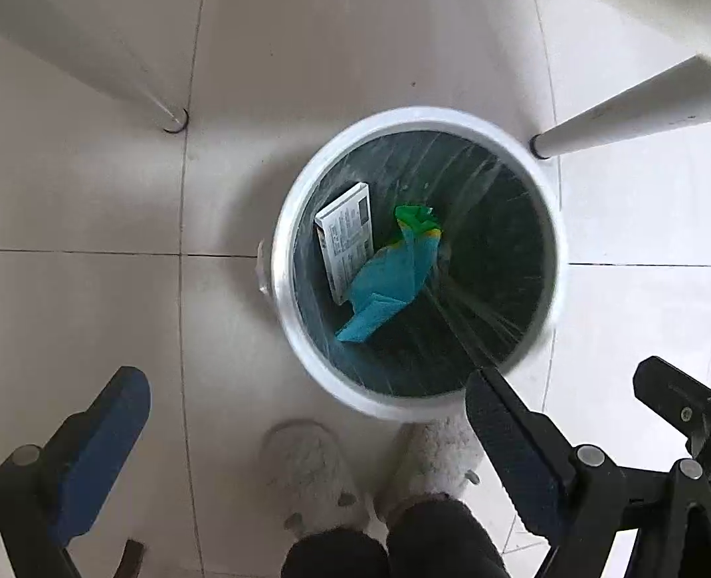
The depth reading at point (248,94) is 12.8 inches.
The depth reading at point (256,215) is 13.3 inches.
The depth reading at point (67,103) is 11.7 inches.
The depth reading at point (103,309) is 12.9 inches.
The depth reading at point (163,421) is 13.7 inches.
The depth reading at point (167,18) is 11.8 inches.
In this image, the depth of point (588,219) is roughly 14.7 inches.
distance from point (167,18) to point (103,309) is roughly 11.4 inches
